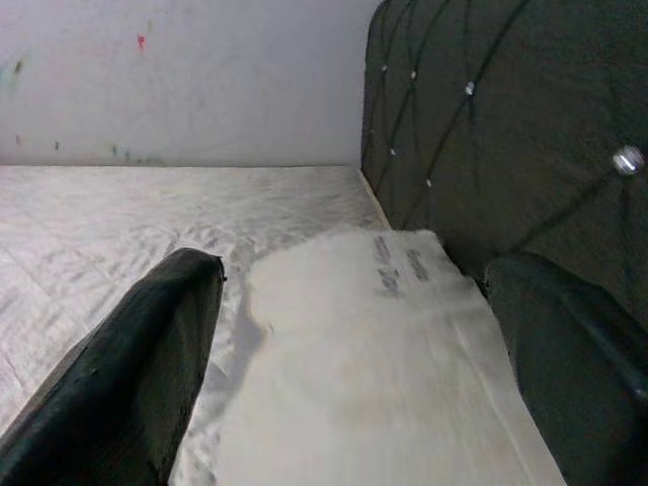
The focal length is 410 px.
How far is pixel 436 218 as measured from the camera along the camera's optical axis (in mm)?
660

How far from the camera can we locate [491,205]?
0.493 metres

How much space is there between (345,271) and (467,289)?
0.453 ft

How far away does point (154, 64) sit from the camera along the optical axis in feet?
4.038

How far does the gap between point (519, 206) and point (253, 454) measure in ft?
1.131

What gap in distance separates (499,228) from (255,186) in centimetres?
82.5

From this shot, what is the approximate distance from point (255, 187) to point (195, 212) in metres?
0.215

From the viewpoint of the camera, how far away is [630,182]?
11.57 inches

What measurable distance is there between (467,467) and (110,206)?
1026 millimetres

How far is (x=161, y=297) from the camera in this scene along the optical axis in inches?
2.85

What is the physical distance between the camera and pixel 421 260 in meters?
0.506

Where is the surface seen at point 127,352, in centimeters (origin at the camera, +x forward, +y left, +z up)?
(6.1, 2.9, -1.7)

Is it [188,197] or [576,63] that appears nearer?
[576,63]

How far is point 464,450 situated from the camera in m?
0.269

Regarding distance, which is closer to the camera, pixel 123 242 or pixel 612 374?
pixel 612 374

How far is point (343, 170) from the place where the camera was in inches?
51.29

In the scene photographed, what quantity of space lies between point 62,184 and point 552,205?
49.27 inches

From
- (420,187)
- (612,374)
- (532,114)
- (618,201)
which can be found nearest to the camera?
(612,374)

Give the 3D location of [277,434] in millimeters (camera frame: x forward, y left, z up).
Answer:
(296, 34, -139)

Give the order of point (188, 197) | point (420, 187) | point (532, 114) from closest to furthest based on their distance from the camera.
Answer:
point (532, 114) → point (420, 187) → point (188, 197)

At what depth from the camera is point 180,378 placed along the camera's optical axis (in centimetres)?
7.6

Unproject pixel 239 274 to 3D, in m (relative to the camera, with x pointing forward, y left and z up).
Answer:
(0.765, 0.158, -0.065)

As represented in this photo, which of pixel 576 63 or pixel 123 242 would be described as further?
pixel 123 242
